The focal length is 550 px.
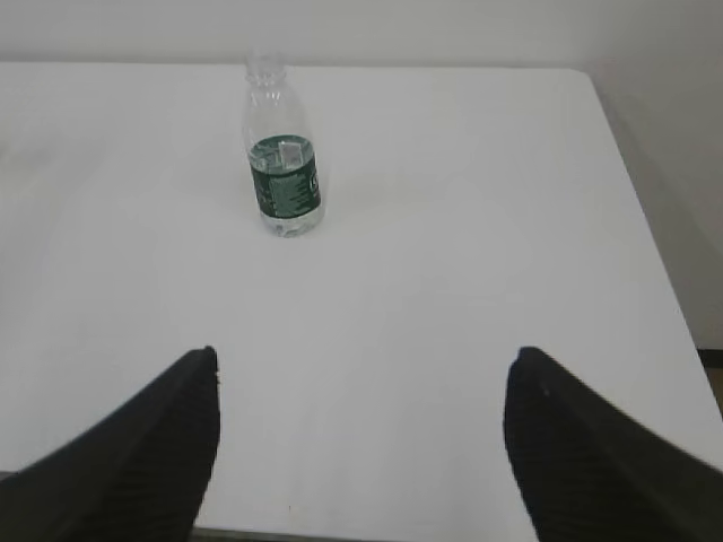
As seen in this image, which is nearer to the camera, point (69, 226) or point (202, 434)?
point (202, 434)

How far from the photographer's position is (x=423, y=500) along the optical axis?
36.1 cm

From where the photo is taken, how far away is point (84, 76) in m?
0.74

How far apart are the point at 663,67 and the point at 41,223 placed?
2.478 ft

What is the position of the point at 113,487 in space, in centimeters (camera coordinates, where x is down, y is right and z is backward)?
(3.1, -3.2, -7.2)

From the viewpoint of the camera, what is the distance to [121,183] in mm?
594

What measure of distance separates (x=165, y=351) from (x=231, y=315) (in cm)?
5.8

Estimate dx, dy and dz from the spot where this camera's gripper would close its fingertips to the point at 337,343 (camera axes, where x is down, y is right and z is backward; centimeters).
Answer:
(5.0, -2.1, -32.6)

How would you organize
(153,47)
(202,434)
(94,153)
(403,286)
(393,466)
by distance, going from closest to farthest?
(202,434) → (393,466) → (403,286) → (94,153) → (153,47)

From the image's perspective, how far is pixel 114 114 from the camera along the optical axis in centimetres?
68.2

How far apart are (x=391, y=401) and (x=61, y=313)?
29.0cm

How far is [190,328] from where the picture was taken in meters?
0.46

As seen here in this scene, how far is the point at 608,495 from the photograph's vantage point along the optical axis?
2.95 inches

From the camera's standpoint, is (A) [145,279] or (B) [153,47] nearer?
(A) [145,279]

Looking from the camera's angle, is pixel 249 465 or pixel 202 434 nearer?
pixel 202 434

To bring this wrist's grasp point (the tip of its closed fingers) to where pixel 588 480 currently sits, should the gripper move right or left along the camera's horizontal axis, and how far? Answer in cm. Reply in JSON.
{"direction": "right", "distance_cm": 3.4}

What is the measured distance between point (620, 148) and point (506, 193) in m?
0.34

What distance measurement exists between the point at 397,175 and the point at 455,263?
138 mm

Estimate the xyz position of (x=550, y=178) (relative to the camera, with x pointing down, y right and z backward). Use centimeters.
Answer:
(-7.5, 19.5, -58.2)

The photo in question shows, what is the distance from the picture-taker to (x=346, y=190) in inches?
22.89

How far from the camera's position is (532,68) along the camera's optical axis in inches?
29.36

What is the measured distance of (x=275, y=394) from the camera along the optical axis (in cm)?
41.7

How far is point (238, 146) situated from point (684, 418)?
1.644 feet

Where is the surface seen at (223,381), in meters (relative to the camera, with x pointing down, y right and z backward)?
(0.100, -0.108, -0.427)

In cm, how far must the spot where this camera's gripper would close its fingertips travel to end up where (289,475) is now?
28.6

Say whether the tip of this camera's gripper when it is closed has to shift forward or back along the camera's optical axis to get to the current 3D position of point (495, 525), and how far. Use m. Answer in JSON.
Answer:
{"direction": "forward", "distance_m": 0.229}

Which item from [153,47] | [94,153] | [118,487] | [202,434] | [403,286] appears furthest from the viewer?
[153,47]
